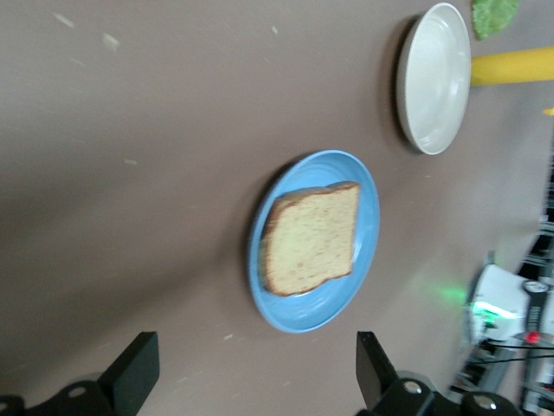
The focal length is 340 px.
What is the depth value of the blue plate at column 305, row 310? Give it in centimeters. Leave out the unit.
39
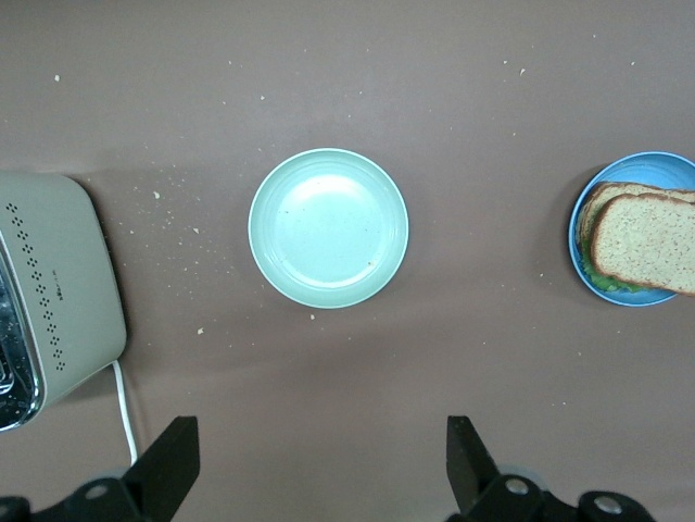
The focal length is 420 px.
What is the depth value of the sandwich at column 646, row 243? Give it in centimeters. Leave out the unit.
50
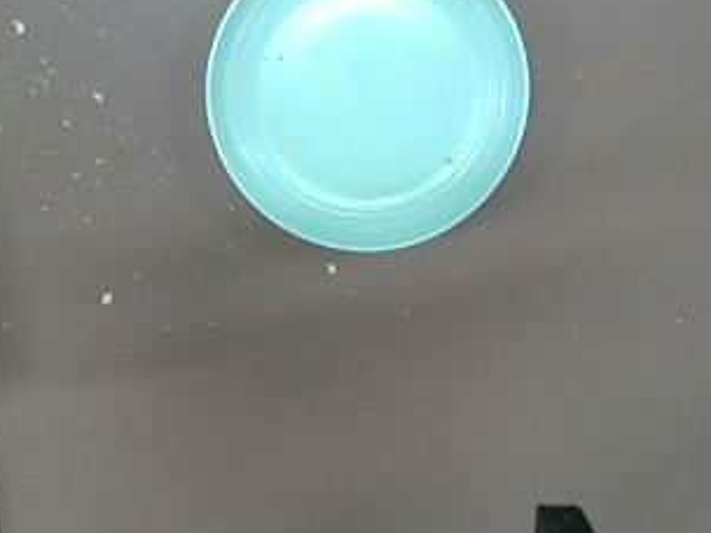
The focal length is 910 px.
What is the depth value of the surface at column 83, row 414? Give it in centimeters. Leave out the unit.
62
